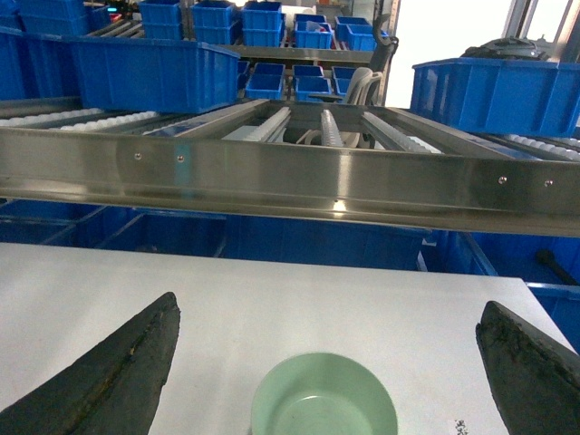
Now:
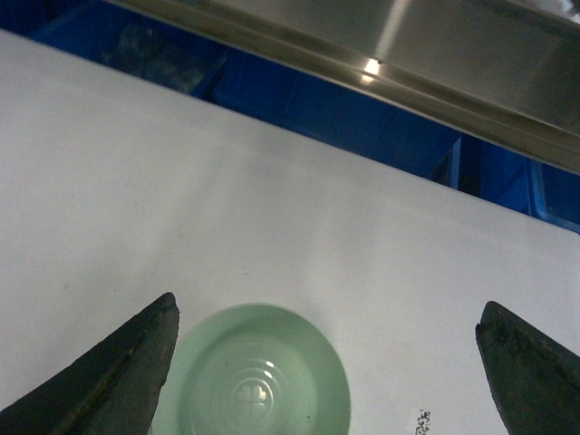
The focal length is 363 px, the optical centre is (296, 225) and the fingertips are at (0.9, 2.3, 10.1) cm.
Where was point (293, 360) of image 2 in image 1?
[342, 403]
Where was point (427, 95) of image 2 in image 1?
[383, 214]
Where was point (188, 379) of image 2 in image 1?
[267, 432]
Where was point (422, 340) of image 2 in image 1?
[436, 372]
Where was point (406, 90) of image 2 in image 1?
[367, 214]
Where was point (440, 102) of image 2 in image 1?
[393, 216]
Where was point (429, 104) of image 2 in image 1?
[384, 218]
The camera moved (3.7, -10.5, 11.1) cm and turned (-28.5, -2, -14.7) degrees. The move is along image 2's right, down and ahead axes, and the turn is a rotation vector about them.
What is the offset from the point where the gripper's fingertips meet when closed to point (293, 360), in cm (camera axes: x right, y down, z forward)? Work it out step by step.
Match in image 1: (342, 403)
Lens distortion: small
With the camera's turn undone = (342, 403) rotated by (28.5, 2, 14.7) degrees = (329, 219)
Disparity in y = 219 − 360 = -141 px
Pixels from centre = 219 − 225 = -6 px
Depth = (focal length × move down − pixels from centre × move ahead) / disparity = (363 × (-10.5) − (-6) × 11.1) / (-141) = (-3811.5 − (-66.6)) / (-141) = -3744.9 / (-141) = 26.6 cm
Right of the camera = (x − centre x) × depth / focal length = (293 − 296) × 26.6 / 363 = -0.2 cm
Down from the camera = (y − centre y) × depth / focal length = (360 − 225) × 26.6 / 363 = 9.9 cm
From the fingertips = (right, down, depth) − fingertips = (-0.2, 9.9, 26.6) − (0.9, 2.3, 10.1) = (-1.1, 7.6, 16.5) cm
Between the fingers? no
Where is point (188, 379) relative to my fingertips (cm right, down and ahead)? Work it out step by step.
Match in image 1: (267, 432)
Lens distortion: small
With the camera's turn undone = (267, 432) rotated by (28.5, 2, 14.7) degrees = (259, 224)
Disparity in y = 224 − 379 = -155 px
Pixels from centre = 224 − 225 = -1 px
Depth = (focal length × move down − pixels from centre × move ahead) / disparity = (363 × (-10.5) − (-1) × 11.1) / (-155) = (-3811.5 − (-11.1)) / (-155) = -3800.4 / (-155) = 24.5 cm
Right of the camera = (x − centre x) × depth / focal length = (188 − 296) × 24.5 / 363 = -7.3 cm
Down from the camera = (y − centre y) × depth / focal length = (379 − 225) × 24.5 / 363 = 10.4 cm
From the fingertips = (right, down, depth) − fingertips = (-7.3, 10.4, 24.5) − (0.9, 2.3, 10.1) = (-8.2, 8.1, 14.4) cm
Between the fingers? no
